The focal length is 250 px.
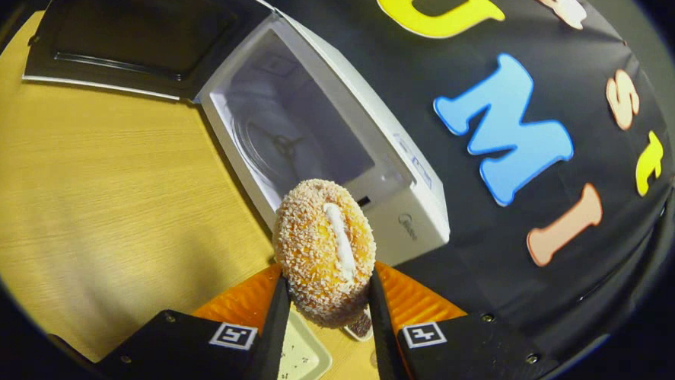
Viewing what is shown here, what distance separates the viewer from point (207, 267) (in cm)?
25.4

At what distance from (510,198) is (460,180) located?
6.07 inches

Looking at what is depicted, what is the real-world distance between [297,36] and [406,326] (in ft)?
1.033

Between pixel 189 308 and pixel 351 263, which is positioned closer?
pixel 351 263

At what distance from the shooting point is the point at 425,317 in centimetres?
8.5

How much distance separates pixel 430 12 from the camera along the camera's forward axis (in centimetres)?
41.7

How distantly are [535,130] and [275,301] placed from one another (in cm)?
65.1

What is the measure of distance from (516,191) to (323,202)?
58.4 cm

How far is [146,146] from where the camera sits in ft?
0.817

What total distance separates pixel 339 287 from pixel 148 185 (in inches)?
10.60

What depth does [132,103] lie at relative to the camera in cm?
24.2

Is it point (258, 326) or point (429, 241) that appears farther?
point (429, 241)

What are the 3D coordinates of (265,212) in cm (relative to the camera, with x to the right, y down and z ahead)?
(-10.4, 3.8, 34.4)

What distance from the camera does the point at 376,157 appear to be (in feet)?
0.797

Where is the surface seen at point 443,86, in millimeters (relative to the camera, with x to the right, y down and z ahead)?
(253, -267, 482)

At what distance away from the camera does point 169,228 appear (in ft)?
0.776

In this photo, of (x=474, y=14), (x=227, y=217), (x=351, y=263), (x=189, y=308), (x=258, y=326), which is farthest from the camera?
(x=474, y=14)

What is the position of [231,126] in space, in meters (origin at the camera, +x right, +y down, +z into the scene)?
(-0.174, -0.115, 0.359)

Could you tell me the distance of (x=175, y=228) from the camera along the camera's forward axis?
244mm

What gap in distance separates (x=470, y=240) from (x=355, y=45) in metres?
0.641

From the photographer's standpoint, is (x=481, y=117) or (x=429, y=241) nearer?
(x=429, y=241)

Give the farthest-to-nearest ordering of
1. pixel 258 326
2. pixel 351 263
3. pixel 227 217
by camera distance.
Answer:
pixel 227 217, pixel 351 263, pixel 258 326

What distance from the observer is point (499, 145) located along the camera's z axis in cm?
47.9
